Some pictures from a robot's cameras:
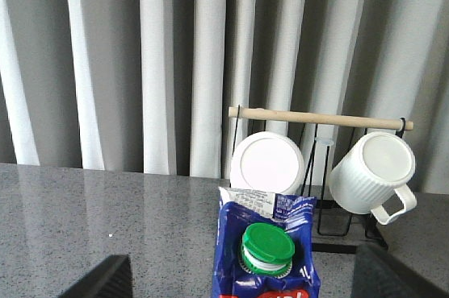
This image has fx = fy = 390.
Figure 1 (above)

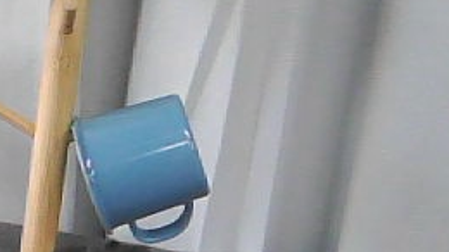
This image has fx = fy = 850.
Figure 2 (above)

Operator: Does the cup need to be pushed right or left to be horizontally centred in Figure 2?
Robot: Right.
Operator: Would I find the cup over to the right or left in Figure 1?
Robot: Right.
